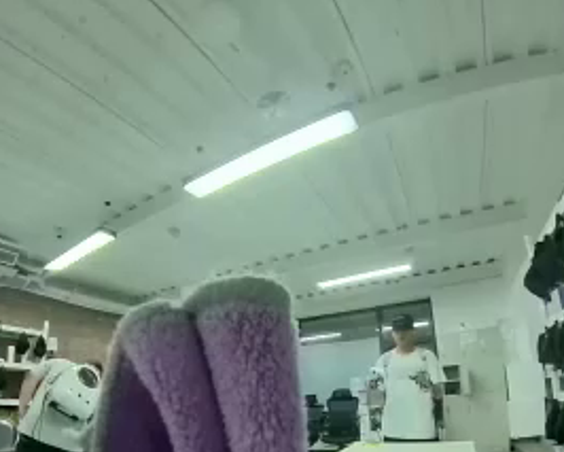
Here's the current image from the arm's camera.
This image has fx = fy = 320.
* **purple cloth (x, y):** <204, 444>
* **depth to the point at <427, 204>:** 3.26 m
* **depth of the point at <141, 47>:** 1.68 m
